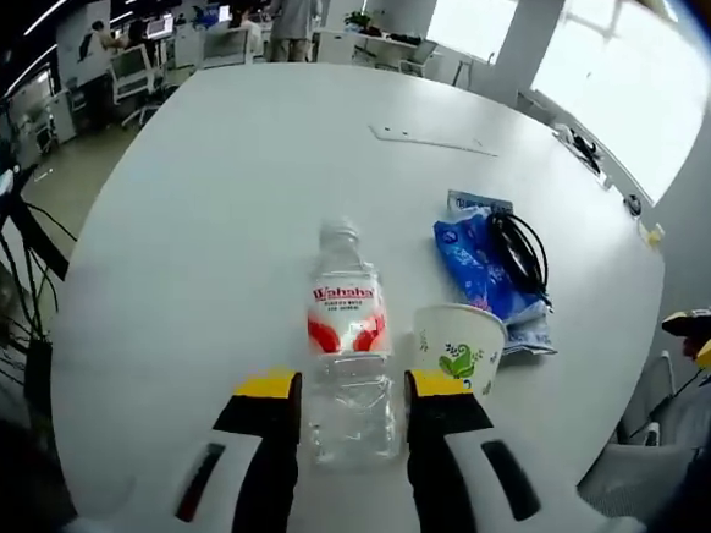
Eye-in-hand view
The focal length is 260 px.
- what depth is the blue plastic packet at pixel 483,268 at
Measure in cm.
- ~23.2cm.
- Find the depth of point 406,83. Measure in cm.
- ~68.6cm.
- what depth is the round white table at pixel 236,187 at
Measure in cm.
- ~26.6cm.
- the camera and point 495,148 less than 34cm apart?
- No.
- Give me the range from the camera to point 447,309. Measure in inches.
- ~6.2in.
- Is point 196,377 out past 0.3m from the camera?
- No.
